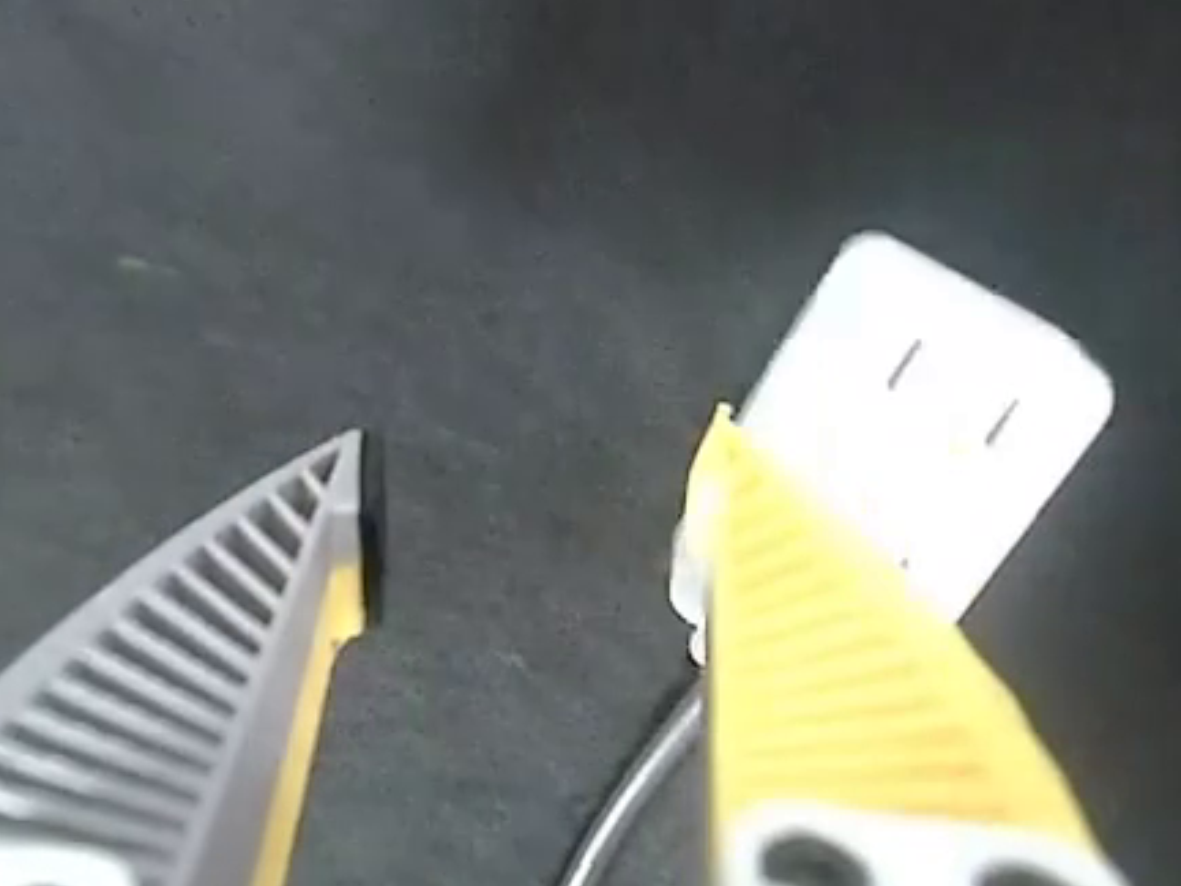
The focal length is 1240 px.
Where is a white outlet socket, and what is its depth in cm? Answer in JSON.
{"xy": [939, 419], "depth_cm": 14.1}
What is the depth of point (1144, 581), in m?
0.150
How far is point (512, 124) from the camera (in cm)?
15.0
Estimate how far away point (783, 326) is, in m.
0.150
